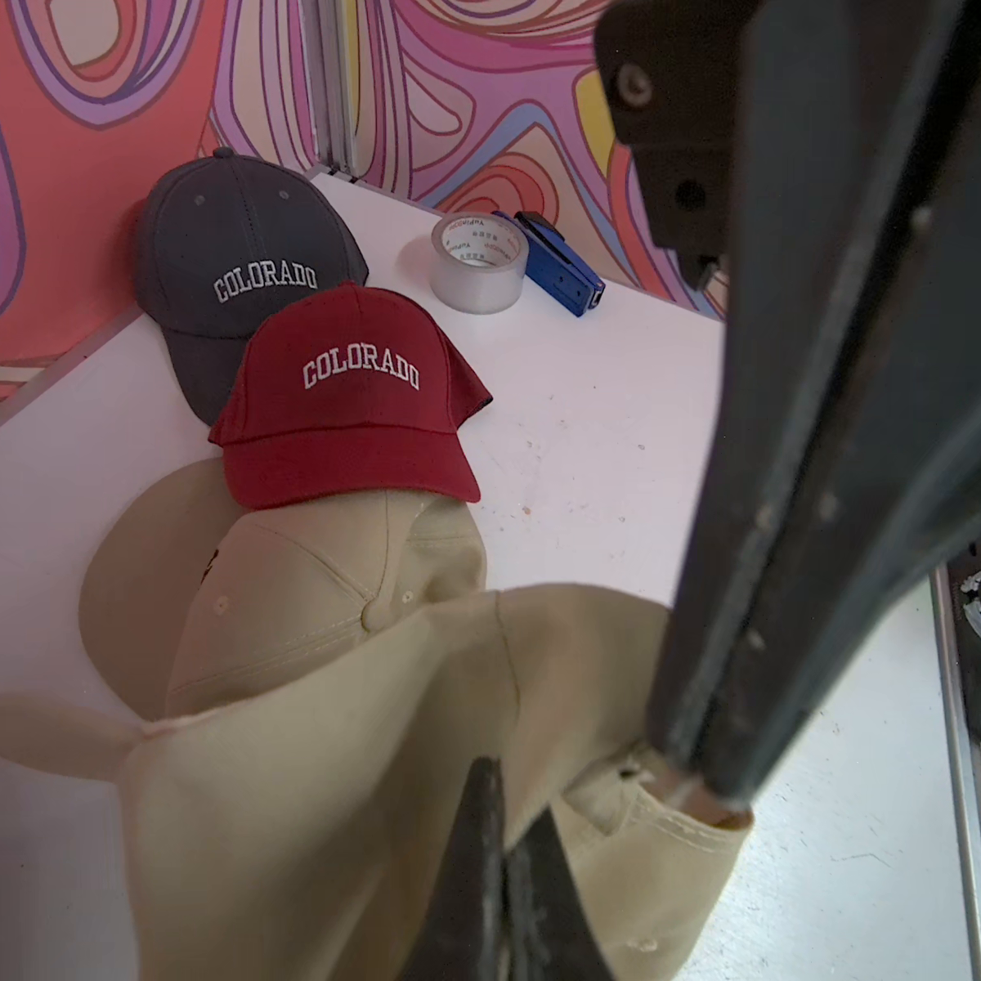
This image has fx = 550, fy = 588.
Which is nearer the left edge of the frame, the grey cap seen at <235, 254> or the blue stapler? The grey cap
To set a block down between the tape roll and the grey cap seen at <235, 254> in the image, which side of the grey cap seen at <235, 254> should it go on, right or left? Right
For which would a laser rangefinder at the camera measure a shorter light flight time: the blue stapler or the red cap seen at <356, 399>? The red cap
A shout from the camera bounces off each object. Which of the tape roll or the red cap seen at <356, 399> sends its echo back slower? The tape roll
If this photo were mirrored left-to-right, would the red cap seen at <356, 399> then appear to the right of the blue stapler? Yes
